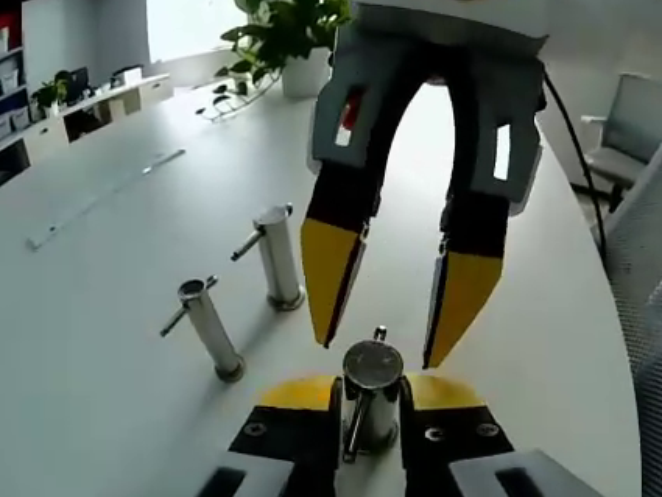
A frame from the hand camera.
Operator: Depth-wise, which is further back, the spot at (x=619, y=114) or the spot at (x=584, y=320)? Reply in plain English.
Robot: The more distant is the spot at (x=619, y=114).
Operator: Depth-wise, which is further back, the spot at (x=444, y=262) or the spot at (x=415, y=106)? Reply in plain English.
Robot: The more distant is the spot at (x=415, y=106).
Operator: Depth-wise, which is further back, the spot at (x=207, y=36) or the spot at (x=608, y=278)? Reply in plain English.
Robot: The more distant is the spot at (x=207, y=36).
